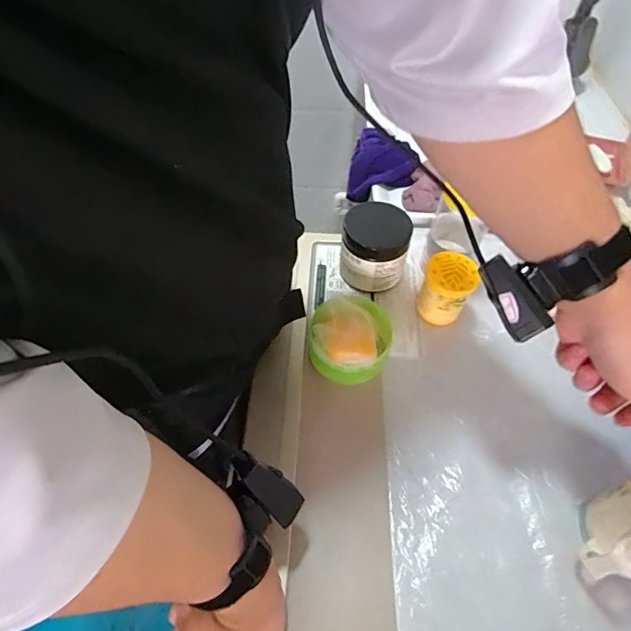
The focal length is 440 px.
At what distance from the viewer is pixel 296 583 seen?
1.432ft

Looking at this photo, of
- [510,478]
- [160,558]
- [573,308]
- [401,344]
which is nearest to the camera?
[160,558]

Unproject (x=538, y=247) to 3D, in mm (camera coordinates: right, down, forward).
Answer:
(167, -51, 332)

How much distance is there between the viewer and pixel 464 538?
440 mm

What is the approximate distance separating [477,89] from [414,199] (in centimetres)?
42.0

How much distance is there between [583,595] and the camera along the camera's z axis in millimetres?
415

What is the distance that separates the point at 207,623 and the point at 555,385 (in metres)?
0.457

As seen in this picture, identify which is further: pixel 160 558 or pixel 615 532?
pixel 615 532

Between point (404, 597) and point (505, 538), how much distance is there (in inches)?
4.56

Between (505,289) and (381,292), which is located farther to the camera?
(381,292)

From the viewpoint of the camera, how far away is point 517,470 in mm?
482

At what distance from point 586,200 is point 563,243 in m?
0.032

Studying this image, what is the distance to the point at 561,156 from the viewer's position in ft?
1.018

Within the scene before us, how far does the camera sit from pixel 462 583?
419mm

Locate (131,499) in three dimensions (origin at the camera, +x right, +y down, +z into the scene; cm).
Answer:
(-9.5, 9.5, 22.9)

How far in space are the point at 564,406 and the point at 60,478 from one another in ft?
1.753

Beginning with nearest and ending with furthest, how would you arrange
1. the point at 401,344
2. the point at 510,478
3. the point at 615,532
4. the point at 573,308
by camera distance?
1. the point at 573,308
2. the point at 615,532
3. the point at 510,478
4. the point at 401,344

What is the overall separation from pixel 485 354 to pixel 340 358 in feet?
0.672

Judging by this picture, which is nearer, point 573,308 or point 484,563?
point 573,308

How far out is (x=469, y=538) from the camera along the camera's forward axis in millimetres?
440

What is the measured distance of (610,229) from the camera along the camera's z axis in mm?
312

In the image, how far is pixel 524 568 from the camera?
424mm

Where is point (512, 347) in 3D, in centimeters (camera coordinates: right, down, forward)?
(25.7, 4.2, 57.9)
